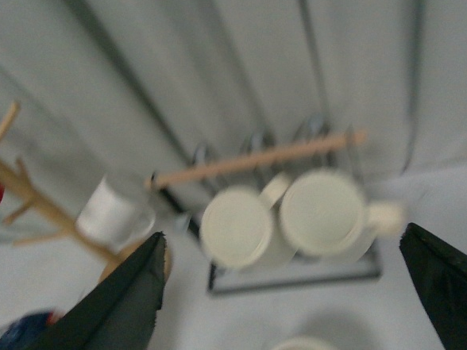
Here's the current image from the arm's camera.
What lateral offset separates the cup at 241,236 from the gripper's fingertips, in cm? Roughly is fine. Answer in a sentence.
For the fingers to line up with the cup at 241,236, the hand should shift 1 centimeter to the left.
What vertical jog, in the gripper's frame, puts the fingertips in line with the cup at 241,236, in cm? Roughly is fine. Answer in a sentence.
In the eye-in-hand camera, the up/down gap between the gripper's aim and the cup at 241,236 is 12 centimeters down.
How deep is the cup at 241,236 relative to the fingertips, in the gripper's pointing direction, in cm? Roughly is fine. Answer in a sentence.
The approach depth from the fingertips to the cup at 241,236 is about 12 centimeters.
